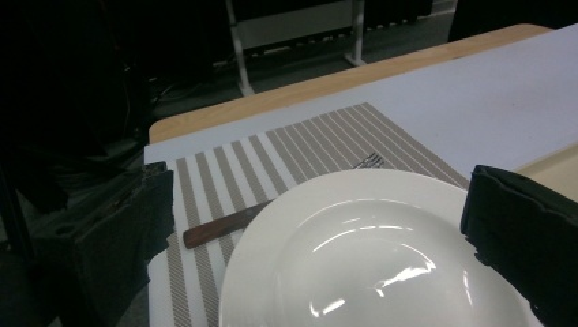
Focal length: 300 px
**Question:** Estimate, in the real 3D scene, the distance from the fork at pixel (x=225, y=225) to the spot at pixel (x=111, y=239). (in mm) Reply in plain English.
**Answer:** Between the fork at pixel (x=225, y=225) and the spot at pixel (x=111, y=239), the distance is 207 mm.

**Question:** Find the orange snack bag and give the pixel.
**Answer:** I don't see an orange snack bag.

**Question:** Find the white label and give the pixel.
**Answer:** I don't see the white label anywhere in the frame.

